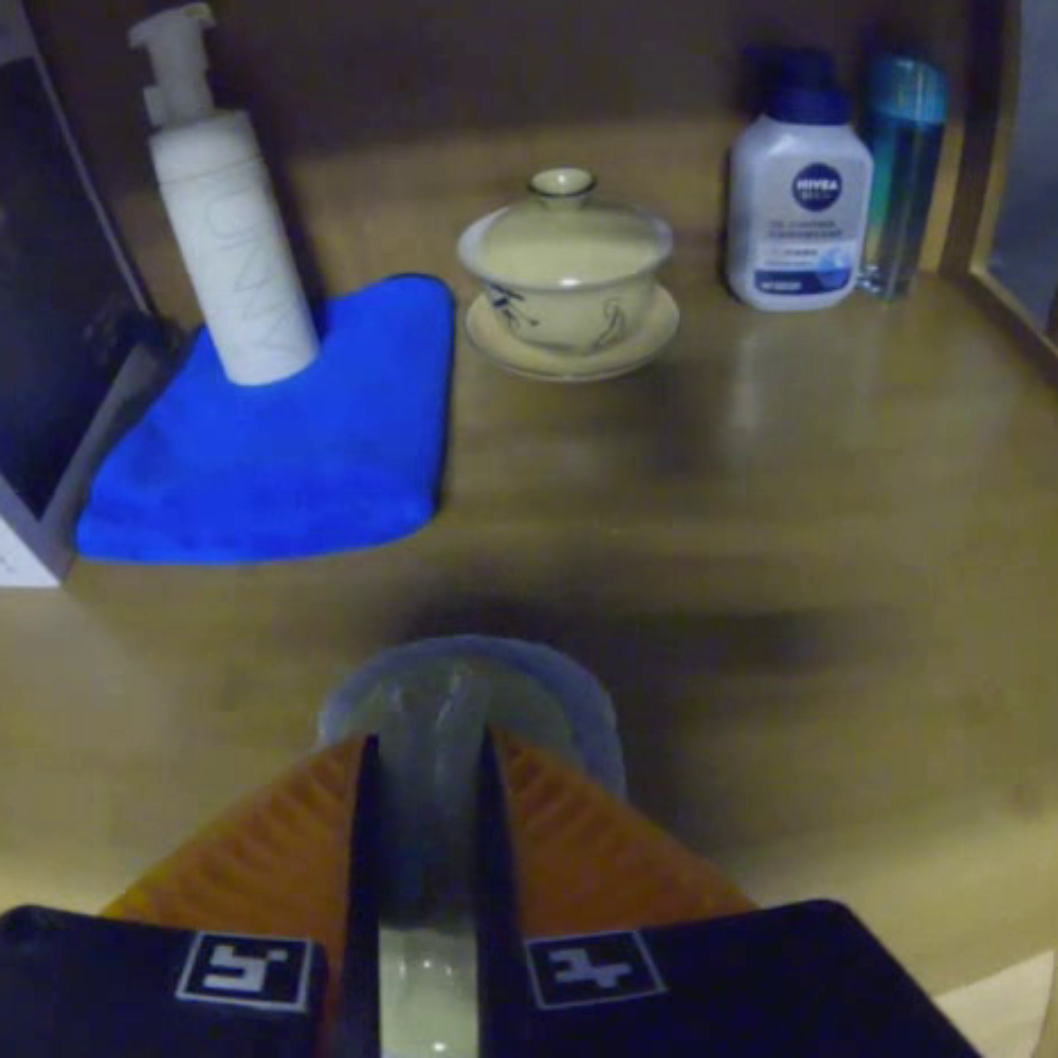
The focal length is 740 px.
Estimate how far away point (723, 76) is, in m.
0.253
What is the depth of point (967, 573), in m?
0.189
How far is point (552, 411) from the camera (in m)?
0.284
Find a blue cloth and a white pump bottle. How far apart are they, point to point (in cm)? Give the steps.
Blue cloth: at (281, 468), depth ≈ 24.9 cm
White pump bottle: at (208, 167), depth ≈ 24.8 cm
Gap in the image plane ≈ 13.3 cm
Depth gap = 24.9 - 24.8 = 0.1 cm
Total distance = sqrt(gap in the image plane^2 + depth gap^2) = sqrt(13.3^2 + 0.1^2) = 13.3 cm
